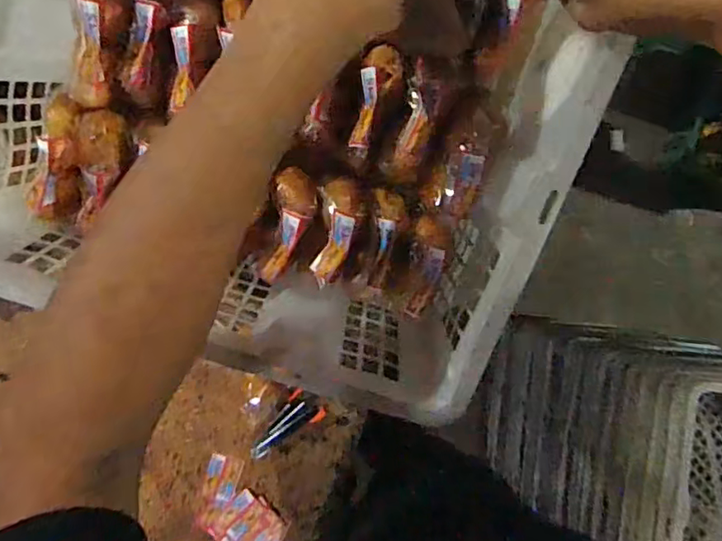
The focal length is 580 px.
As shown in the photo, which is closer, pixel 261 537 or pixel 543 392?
pixel 261 537

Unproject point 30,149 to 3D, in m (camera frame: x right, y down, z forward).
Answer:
(-0.223, -0.082, 0.396)

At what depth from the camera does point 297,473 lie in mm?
677

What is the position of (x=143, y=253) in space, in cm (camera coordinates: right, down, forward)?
(-9.4, -0.7, 25.2)

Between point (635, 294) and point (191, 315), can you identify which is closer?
point (191, 315)

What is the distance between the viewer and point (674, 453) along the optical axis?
2.353 feet

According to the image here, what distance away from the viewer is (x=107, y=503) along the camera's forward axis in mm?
277

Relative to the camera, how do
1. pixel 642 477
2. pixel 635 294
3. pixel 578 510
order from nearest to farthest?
pixel 642 477 → pixel 578 510 → pixel 635 294

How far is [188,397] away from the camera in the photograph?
25.97 inches

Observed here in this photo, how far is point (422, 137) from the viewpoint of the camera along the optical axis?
37.3 cm

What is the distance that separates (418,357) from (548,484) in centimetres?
78.9

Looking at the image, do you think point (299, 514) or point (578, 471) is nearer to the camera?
point (299, 514)

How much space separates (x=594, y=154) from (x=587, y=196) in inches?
4.64

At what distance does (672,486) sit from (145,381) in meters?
0.689

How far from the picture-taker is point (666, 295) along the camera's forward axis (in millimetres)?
1554

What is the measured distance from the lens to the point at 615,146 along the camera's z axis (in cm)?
156.8

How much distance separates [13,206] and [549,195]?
343mm

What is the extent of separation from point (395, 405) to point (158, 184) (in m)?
0.205

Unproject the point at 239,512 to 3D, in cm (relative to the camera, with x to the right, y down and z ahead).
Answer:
(-13.9, 27.7, 67.0)

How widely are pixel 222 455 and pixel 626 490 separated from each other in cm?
55.6

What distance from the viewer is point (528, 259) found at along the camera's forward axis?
1.129ft

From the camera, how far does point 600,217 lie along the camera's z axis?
63.04 inches

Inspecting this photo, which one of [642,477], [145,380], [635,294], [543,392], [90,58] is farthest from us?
[635,294]
